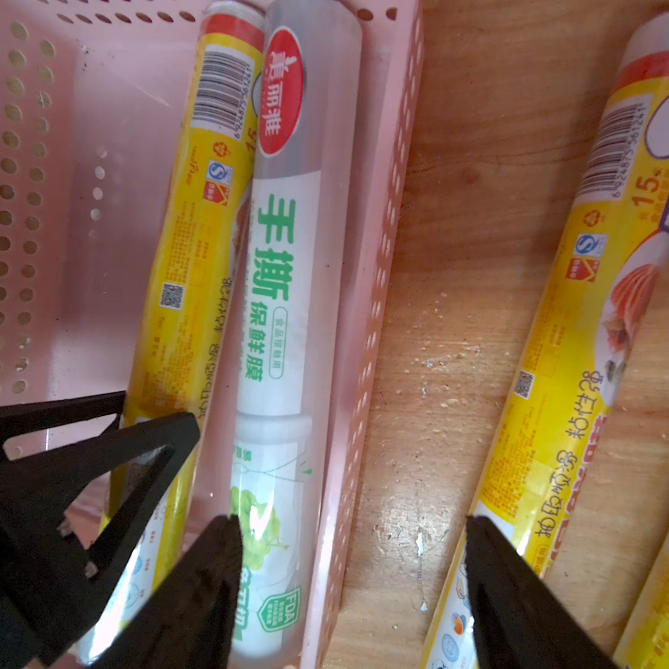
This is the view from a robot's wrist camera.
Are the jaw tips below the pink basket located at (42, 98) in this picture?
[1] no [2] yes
[2]
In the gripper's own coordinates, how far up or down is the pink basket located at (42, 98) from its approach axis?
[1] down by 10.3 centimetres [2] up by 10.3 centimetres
[2]
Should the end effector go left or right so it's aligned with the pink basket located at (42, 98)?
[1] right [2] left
[2]
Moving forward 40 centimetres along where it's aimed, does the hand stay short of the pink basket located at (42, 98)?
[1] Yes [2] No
[2]
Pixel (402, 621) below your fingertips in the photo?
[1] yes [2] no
[1]
